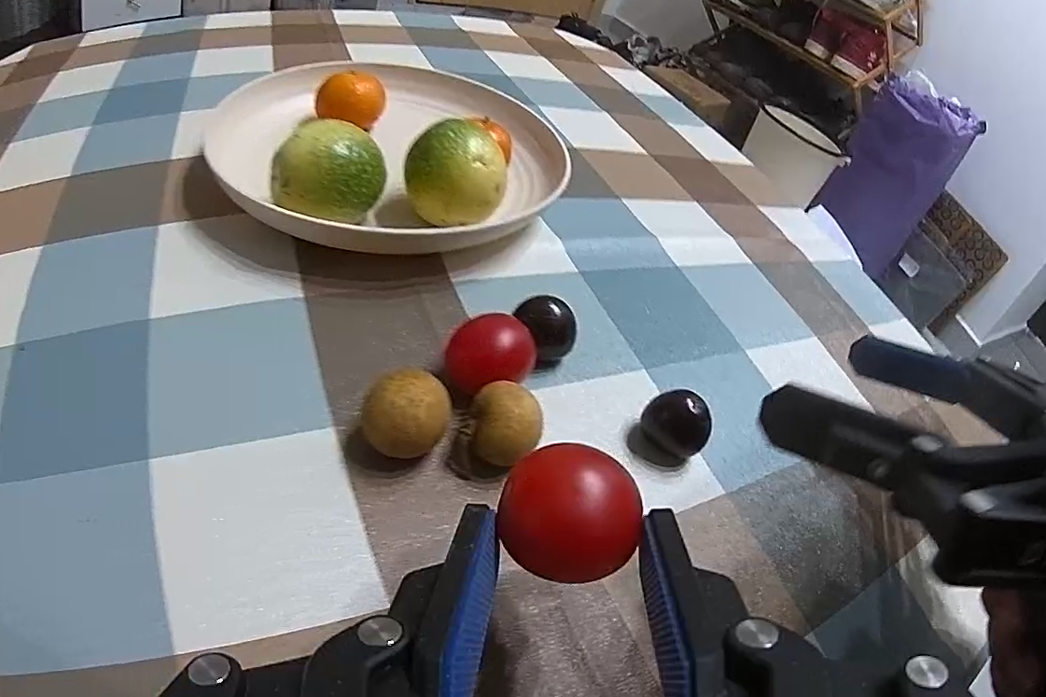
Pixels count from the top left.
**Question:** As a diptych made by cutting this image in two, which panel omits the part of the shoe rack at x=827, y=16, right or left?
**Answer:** left

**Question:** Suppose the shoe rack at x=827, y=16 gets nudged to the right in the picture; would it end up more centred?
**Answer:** no

